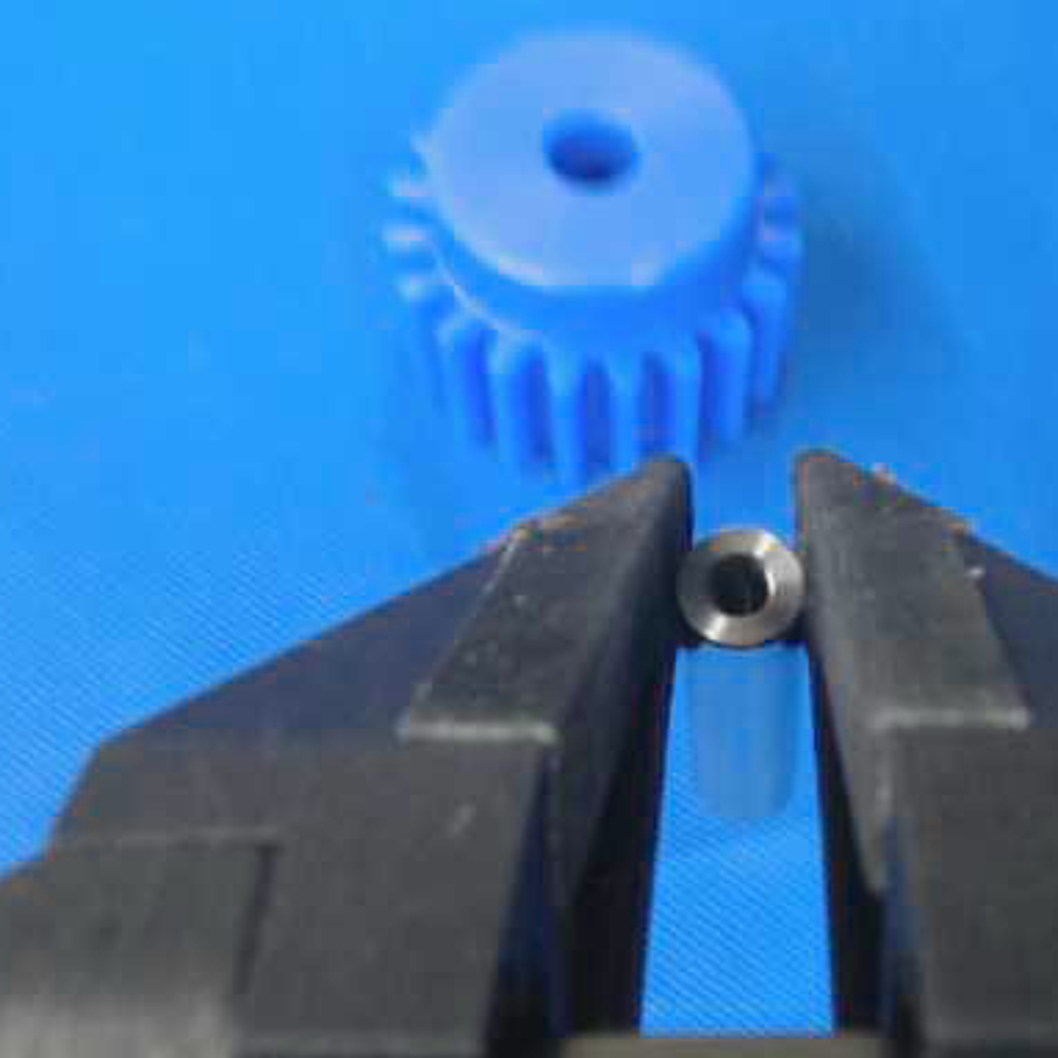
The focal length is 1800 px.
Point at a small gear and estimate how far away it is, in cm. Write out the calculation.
Pixel: (594, 236)
Opposite edges: (400, 296), (795, 209)
Size in pixels = √((795 − 400)² + (296 − 209)²) = 404 px
Physical size ≈ 6.2 cm
Distance = focal length × physical size / size in pixels = 1800 × 6.2 / 404 = 27.6 cm
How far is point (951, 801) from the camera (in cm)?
7.8
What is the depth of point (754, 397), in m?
0.29
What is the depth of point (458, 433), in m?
0.28
